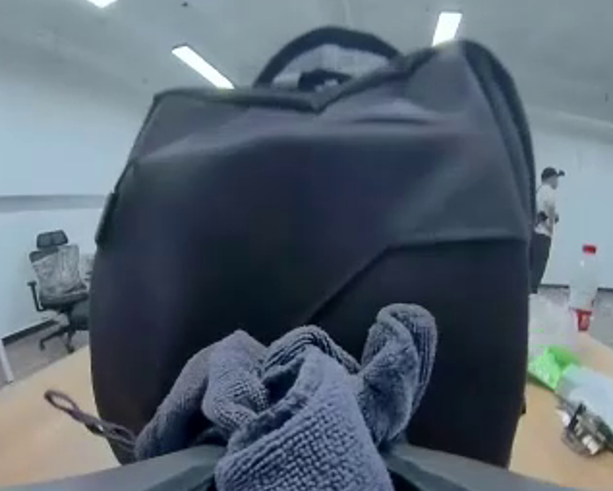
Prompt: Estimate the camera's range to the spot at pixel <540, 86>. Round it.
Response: 3.5 metres

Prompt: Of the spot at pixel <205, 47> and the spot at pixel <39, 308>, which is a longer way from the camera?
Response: the spot at pixel <205, 47>

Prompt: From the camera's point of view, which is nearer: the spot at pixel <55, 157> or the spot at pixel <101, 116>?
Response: the spot at pixel <55, 157>

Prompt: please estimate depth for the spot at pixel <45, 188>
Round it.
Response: 2.7 metres

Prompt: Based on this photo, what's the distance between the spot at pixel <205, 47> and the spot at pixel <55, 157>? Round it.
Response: 2.4 metres

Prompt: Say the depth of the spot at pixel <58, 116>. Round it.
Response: 2.7 metres

